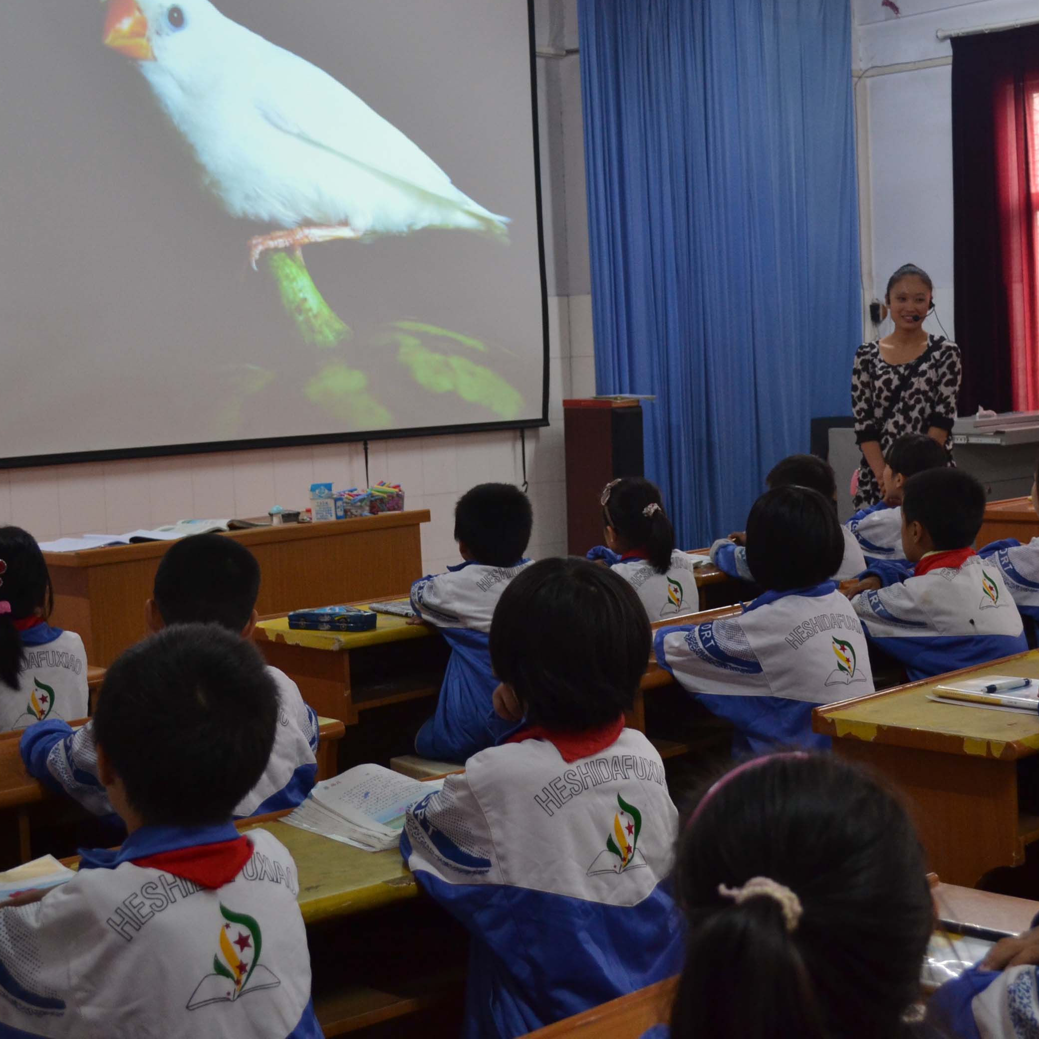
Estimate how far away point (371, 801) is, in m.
1.979
